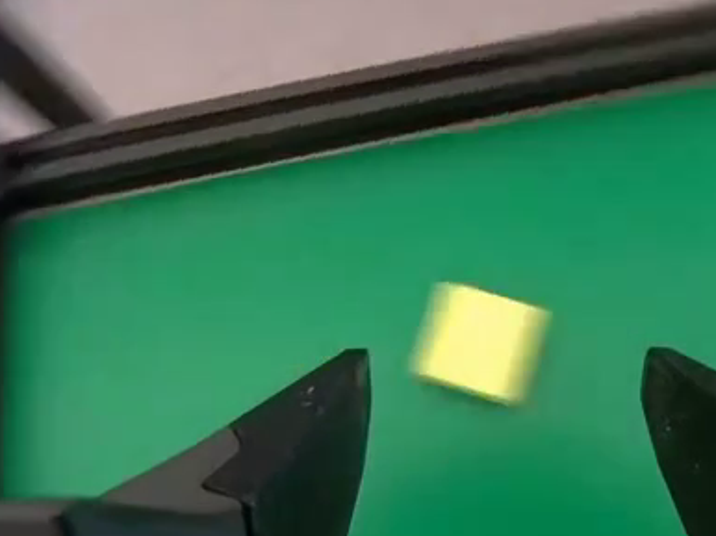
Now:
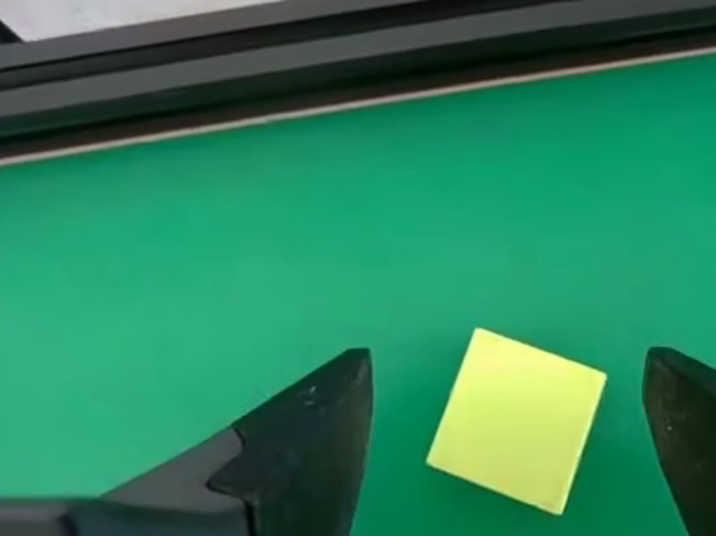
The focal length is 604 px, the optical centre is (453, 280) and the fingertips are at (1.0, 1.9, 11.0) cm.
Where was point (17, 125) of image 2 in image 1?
[112, 173]
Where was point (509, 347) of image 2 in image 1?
[477, 297]
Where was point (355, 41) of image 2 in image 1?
[363, 102]
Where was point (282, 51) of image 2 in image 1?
[308, 111]
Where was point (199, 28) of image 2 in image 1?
[248, 100]
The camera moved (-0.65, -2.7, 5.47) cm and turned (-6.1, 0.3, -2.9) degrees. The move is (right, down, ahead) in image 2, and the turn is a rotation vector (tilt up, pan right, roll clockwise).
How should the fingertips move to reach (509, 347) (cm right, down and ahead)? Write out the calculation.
Same point in image 1: (477, 297)
Lens distortion: small
Without the rotation = (477, 297) rotated by (6.1, -0.3, 2.9) degrees = (475, 234)
Disparity in y = 234 - 347 = -113 px
Pixels from centre = 234 - 280 = -46 px
Depth = (focal length * move down - pixels from centre * move ahead) / disparity = (604 * (-2.7) - (-46) * 5.47) / (-113) = (-1630.8 - (-251.62)) / (-113) = -1379.18 / (-113) = 12.2 cm
Right of the camera = (x - centre x) * depth / focal length = (509 - 453) * 12.2 / 604 = 1.1 cm
Down from the camera = (y - centre y) * depth / focal length = (347 - 280) * 12.2 / 604 = 1.4 cm
Offset = (right, down, depth) - fingertips = (1.1, 1.4, 12.2) - (1.0, 1.9, 11.0) = (0.1, -0.5, 1.2) cm
If I closed now, would that point be between the fingertips? maybe
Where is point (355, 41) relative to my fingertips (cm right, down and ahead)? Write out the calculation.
Same point in image 1: (363, 102)
Lens distortion: small
Without the rotation = (363, 102) rotated by (6.1, -0.3, 2.9) degrees = (367, 25)
Disparity in y = 25 - 41 = -16 px
Pixels from centre = 25 - 280 = -255 px
Depth = (focal length * move down - pixels from centre * move ahead) / disparity = (604 * (-2.7) - (-255) * 5.47) / (-16) = (-1630.8 - (-1394.85)) / (-16) = -235.95 / (-16) = 14.7 cm
Right of the camera = (x - centre x) * depth / focal length = (355 - 453) * 14.7 / 604 = -2.4 cm
Down from the camera = (y - centre y) * depth / focal length = (41 - 280) * 14.7 / 604 = -5.8 cm
Offset = (right, down, depth) - fingertips = (-2.4, -5.8, 14.7) - (1.0, 1.9, 11.0) = (-3.4, -7.7, 3.7) cm
If I closed now, would that point be between the fingertips? no
